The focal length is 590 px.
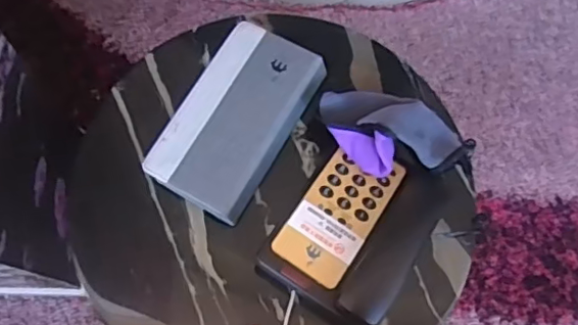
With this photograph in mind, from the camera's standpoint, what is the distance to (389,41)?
1.369 meters

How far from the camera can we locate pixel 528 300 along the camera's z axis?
1.205 meters

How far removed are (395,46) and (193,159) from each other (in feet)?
2.680

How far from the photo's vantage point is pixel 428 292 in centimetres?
69.4

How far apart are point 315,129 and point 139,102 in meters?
0.223

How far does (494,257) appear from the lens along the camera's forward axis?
1234 millimetres

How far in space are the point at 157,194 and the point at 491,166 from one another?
0.840m

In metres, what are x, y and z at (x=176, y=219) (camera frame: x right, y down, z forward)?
(-0.133, 0.067, 0.701)

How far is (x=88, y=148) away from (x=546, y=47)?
1090 millimetres

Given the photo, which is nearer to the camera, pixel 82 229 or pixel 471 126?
pixel 82 229

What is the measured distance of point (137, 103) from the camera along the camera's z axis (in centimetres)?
74.3

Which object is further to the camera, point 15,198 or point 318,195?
point 15,198

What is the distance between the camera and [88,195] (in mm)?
691

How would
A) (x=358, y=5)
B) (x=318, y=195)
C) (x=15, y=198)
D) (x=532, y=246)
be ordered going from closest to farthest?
(x=318, y=195) → (x=15, y=198) → (x=532, y=246) → (x=358, y=5)

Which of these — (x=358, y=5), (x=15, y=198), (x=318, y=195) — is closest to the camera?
(x=318, y=195)

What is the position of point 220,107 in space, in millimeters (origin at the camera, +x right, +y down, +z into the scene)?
(-82, -65, 708)

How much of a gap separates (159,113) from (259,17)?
0.184m

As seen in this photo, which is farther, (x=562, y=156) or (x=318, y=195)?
(x=562, y=156)

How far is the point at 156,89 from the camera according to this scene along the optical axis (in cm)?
74.9

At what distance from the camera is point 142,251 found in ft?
2.253

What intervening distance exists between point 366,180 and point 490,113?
0.737 m

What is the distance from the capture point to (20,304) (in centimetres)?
114.9

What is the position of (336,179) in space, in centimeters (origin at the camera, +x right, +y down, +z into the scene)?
(5.5, 1.9, 68.6)
